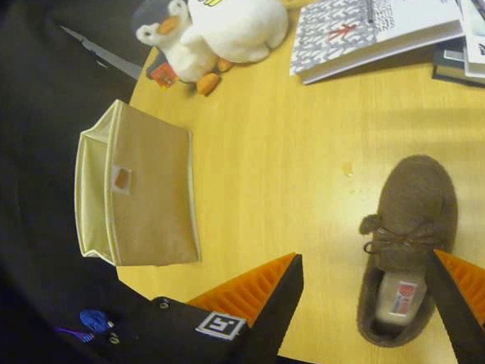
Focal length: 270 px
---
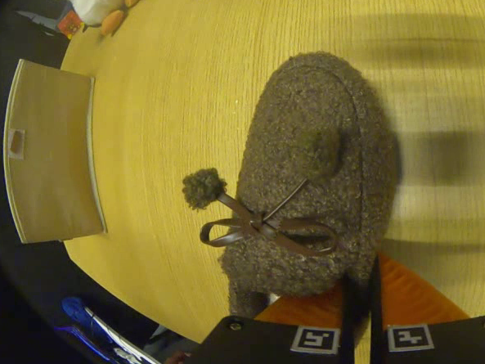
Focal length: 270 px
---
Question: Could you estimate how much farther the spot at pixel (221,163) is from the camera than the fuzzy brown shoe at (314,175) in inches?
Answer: 5 in.

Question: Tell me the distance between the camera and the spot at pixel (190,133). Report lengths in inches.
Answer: About 10 in from the camera.

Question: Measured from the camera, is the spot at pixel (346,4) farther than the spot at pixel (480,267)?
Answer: Yes.

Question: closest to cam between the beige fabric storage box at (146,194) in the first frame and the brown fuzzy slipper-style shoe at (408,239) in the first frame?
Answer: the brown fuzzy slipper-style shoe

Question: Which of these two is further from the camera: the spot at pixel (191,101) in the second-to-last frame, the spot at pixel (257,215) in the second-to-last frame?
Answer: I think the spot at pixel (191,101) in the second-to-last frame.

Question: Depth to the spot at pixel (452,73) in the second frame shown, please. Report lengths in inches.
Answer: 5 in, roughly.

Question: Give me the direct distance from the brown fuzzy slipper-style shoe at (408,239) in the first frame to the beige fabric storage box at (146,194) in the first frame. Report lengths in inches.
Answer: That's roughly 14 in.

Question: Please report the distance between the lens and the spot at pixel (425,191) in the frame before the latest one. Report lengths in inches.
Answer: Estimated at 8 in.

